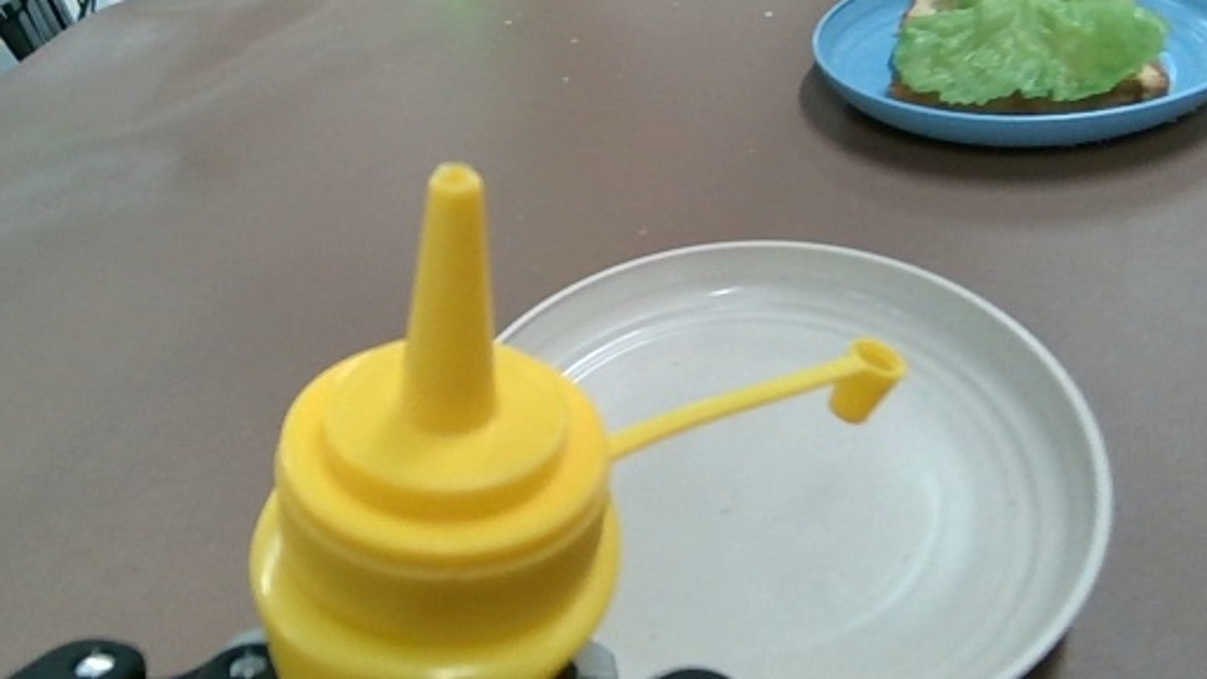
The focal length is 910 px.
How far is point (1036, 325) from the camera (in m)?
0.325
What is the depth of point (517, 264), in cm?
42.1
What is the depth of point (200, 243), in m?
0.499
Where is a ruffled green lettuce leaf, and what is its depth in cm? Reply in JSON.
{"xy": [1053, 29], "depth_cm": 40.9}
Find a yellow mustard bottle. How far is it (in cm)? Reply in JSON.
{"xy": [435, 548], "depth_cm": 9.5}
